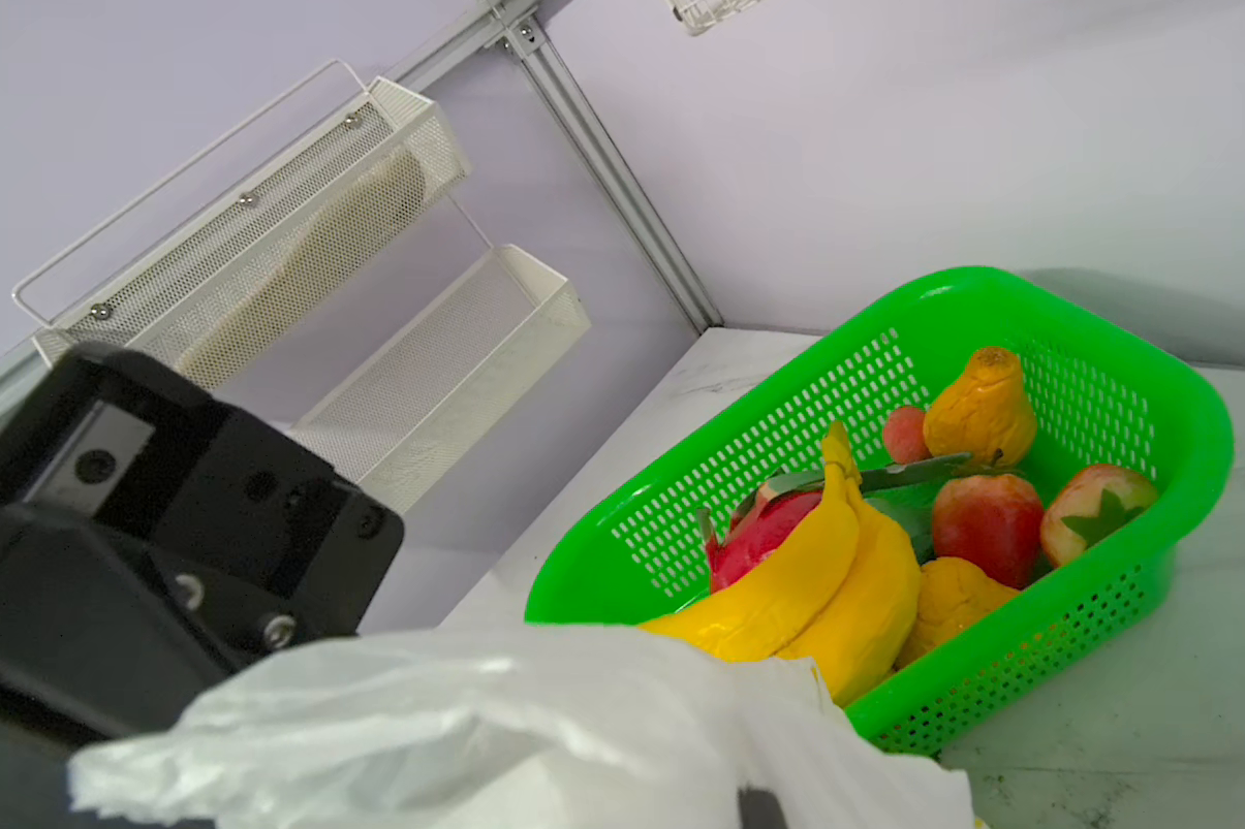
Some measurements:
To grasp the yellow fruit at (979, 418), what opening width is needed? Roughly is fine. Something like 5 cm.
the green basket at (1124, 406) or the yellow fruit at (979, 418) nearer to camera The green basket is closer to the camera.
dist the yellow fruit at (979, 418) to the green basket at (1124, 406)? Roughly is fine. Roughly 8 cm.
